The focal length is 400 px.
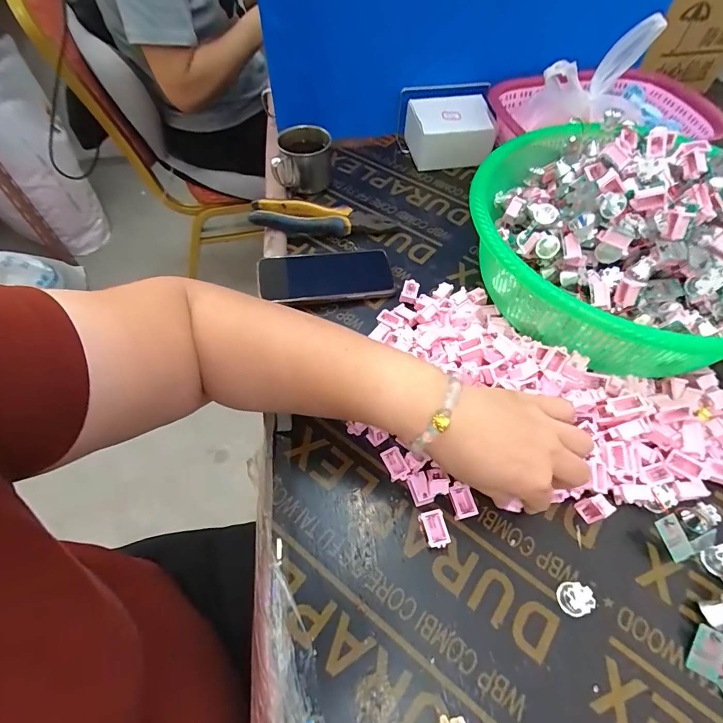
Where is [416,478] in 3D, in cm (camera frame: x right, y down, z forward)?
(4.9, 10.5, 35.6)

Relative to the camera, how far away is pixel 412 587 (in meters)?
0.319

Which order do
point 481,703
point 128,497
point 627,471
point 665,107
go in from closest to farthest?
point 481,703
point 627,471
point 665,107
point 128,497

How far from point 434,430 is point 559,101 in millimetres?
556

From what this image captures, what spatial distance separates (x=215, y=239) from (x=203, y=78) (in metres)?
0.480

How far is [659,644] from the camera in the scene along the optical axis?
298 mm

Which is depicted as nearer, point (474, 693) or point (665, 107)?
point (474, 693)

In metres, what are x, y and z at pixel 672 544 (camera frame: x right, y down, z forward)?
(0.251, 0.148, 0.321)

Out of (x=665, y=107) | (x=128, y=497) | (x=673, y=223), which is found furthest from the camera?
(x=128, y=497)

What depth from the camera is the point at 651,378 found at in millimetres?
392

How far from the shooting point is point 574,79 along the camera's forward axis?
1.746 feet

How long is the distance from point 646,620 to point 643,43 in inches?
26.73

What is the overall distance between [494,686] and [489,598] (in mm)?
55

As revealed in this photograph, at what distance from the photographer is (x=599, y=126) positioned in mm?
470

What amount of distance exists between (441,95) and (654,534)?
2.160 ft

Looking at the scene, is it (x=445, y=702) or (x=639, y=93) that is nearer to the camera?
(x=445, y=702)

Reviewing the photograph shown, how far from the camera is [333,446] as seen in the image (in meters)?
0.384

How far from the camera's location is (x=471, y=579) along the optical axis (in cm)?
32.2

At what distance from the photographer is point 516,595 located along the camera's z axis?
0.316 m

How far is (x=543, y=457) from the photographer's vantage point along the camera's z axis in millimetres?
276

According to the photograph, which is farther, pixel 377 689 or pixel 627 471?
pixel 627 471

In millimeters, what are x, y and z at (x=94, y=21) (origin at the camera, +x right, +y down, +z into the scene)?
(-534, -680, 797)

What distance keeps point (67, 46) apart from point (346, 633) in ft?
3.556
